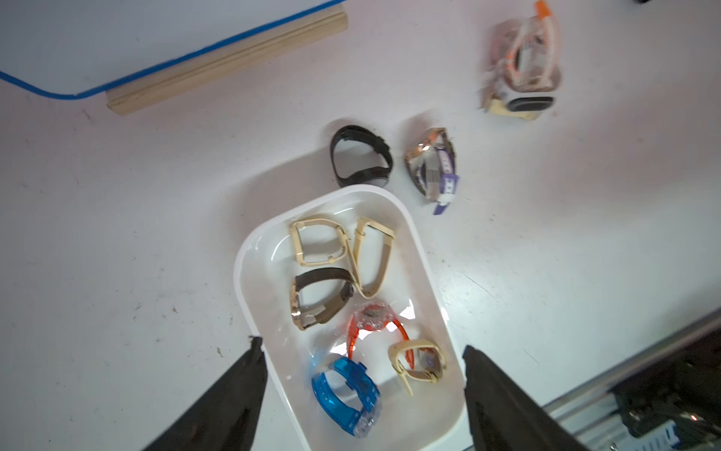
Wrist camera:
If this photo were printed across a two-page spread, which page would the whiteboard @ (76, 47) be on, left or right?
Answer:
left
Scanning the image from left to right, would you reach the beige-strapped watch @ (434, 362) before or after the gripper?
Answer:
after
